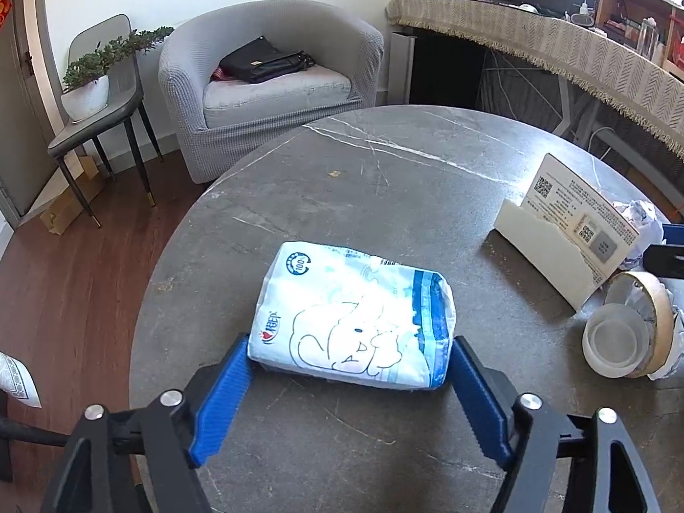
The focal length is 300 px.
1. Estimate the physical length of the soft white-and-blue plastic tissue pack at pixel column 342, row 314 from the picture.
75 mm end to end.
2. Compute the depth of the grey upholstered tub armchair at pixel column 223, row 120 in camera coordinates.
I'd say 771 mm.
3. the black bag at pixel column 255, row 62 vs the soft white-and-blue plastic tissue pack at pixel column 342, row 314, which is further away
the black bag
